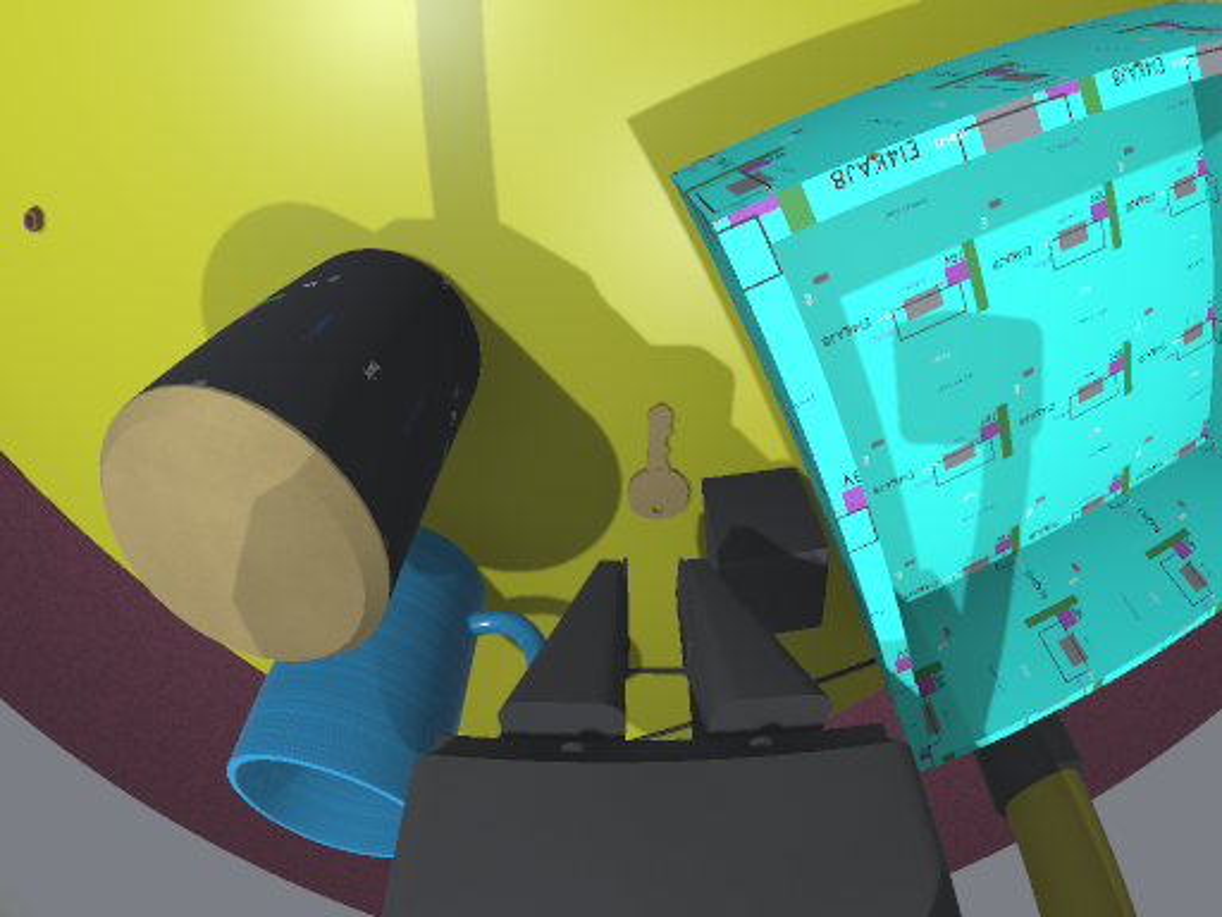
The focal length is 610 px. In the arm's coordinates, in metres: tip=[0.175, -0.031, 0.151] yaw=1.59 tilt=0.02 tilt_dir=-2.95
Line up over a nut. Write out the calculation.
Nut: at (34, 218)
Where the gripper would land: (641, 432)
Error right in the picture ~ -0.249 m
Error up in the picture ~ 0.109 m
Picture right, in the arm's axes = (cos(yaw), sin(yaw)) = (cos(1.59), sin(1.59)) = (-0.019, 1.000)
Picture up, in the arm's axes = (-sin(yaw), cos(yaw)) = (-1.000, -0.019)
Move = error right * picture right + error up * picture up = -0.249 * (-0.019, 1.000) + 0.109 * (-1.000, -0.019) = (-0.104, -0.251) m
Goal = tip + move = (0.175, -0.031) + (-0.104, -0.251) = (0.071, -0.282) m
Distance to move = sqrt((-0.104)**2 + (-0.251)**2) = 0.272 m
Already lined up (within 0.02 m)? 0.272 >= 0.02, so no
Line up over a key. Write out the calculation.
Key: at (657, 474)
Where the gripper would land: (641, 432)
Error right in the picture ~ 0.006 m
Error up in the picture ~ -0.016 m
Picture right, in the arm's axes = (cos(yaw), sin(yaw)) = (cos(1.59), sin(1.59)) = (-0.019, 1.000)
Picture up, in the arm's axes = (-sin(yaw), cos(yaw)) = (-1.000, -0.019)
Move = error right * picture right + error up * picture up = 0.006 * (-0.019, 1.000) + (-0.016) * (-1.000, -0.019) = (0.016, 0.006) m
Goal = tip + move = (0.175, -0.031) + (0.016, 0.006) = (0.191, -0.025) m
Distance to move = sqrt(0.016**2 + 0.006**2) = 0.017 m
Already lined up (within 0.02 m)? 0.017 < 0.02, so yes
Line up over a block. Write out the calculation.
Block: at (769, 545)
Where the gripper would land: (641, 432)
Error right in the picture ~ 0.040 m
Error up in the picture ~ -0.017 m
Picture right, in the arm's axes = (cos(yaw), sin(yaw)) = (cos(1.59), sin(1.59)) = (-0.019, 1.000)
Picture up, in the arm's axes = (-sin(yaw), cos(yaw)) = (-1.000, -0.019)
Move = error right * picture right + error up * picture up = 0.040 * (-0.019, 1.000) + (-0.017) * (-1.000, -0.019) = (0.016, 0.040) m
Goal = tip + move = (0.175, -0.031) + (0.016, 0.040) = (0.191, 0.009) m
Distance to move = sqrt(0.016**2 + 0.040**2) = 0.043 m
Already lined up (within 0.02 m)? 0.043 >= 0.02, so no
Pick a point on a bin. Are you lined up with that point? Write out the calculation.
Bin: at (1001, 354)
Where the gripper would land: (641, 432)
Error right in the picture ~ 0.136 m
Error up in the picture ~ 0.037 m
Picture right, in the arm's axes = (cos(yaw), sin(yaw)) = (cos(1.59), sin(1.59)) = (-0.019, 1.000)
Picture up, in the arm's axes = (-sin(yaw), cos(yaw)) = (-1.000, -0.019)
Move = error right * picture right + error up * picture up = 0.136 * (-0.019, 1.000) + 0.037 * (-1.000, -0.019) = (-0.040, 0.135) m
Goal = tip + move = (0.175, -0.031) + (-0.040, 0.135) = (0.135, 0.104) m
Distance to move = sqrt((-0.040)**2 + 0.135**2) = 0.141 m
Lined up (within 0.02 m)? 0.141 >= 0.02, so no
